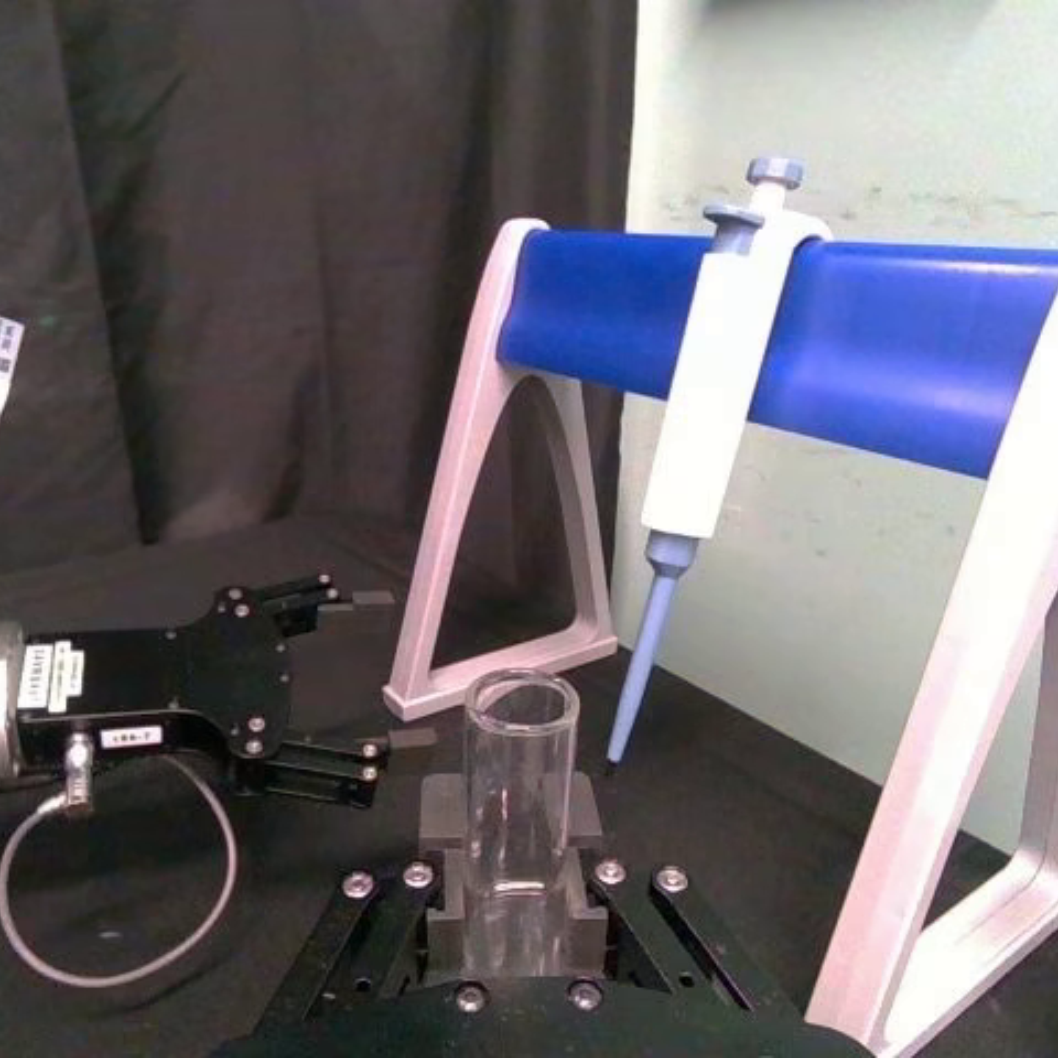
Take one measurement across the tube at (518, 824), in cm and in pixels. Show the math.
Actual size ≈ 1.6 cm
Opposite edges: (468, 824), (567, 824)
Size in pixels = 567 - 468 = 99 px
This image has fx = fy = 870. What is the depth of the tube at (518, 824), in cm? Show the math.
Depth = focal length * actual size / size in pixels = 870 * 1.6 / 99 = 14.1 cm
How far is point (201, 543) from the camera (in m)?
0.766
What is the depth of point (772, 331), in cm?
32.4
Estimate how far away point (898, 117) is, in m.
0.652
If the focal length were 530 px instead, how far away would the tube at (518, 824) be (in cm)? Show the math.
Depth = focal length * actual size / size in pixels = 530 * 1.6 / 99 = 8.6 cm
